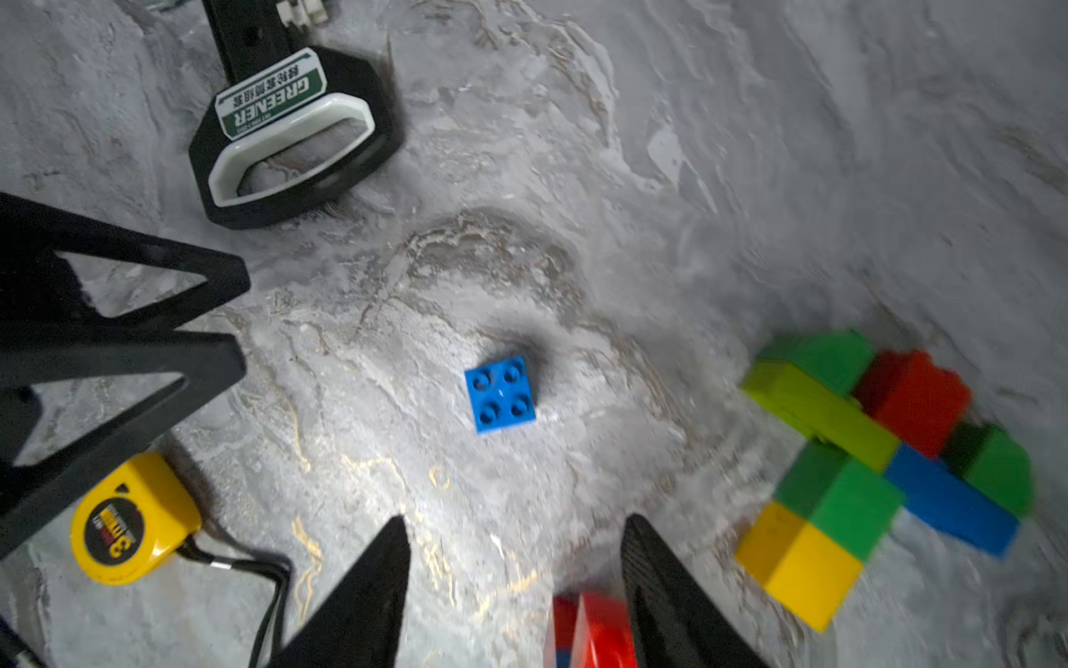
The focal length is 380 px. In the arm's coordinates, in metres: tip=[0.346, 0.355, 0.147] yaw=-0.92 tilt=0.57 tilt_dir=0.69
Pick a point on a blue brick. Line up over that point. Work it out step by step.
Blue brick: pixel (498, 383)
Spot straight below the gripper: (524, 441)
Offset right in the picture ≈ -0.014 m
Offset up in the picture ≈ 0.033 m
Picture right, in the arm's axes = (cos(yaw), sin(yaw)) = (cos(-0.92), sin(-0.92)) = (0.606, -0.796)
Picture up, in the arm's axes = (-sin(yaw), cos(yaw)) = (0.796, 0.606)
Move = offset right * picture right + offset up * picture up = -0.014 * (0.606, -0.796) + 0.033 * (0.796, 0.606) = (0.018, 0.031) m
New position = tip + move = (0.346, 0.355) + (0.018, 0.031) = (0.364, 0.386) m
Length of the move = sqrt(0.018^2 + 0.031^2) = 0.036 m
Lined up to begin with (within 0.02 m)? 0.036 >= 0.02, so no
